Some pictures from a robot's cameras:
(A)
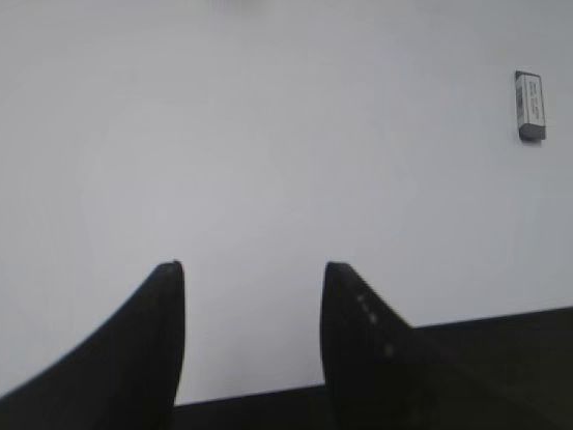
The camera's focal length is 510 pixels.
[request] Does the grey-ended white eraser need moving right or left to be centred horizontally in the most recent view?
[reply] left
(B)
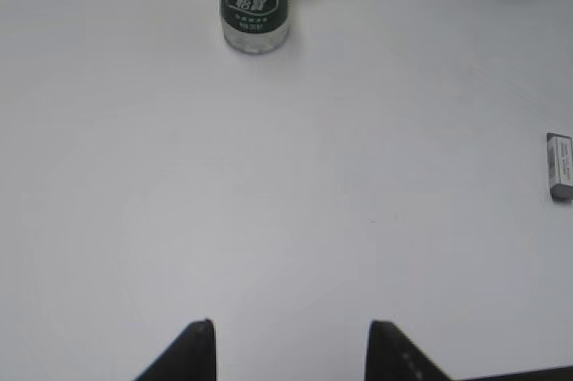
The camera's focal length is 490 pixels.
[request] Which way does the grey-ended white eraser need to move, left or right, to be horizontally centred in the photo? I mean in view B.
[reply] left
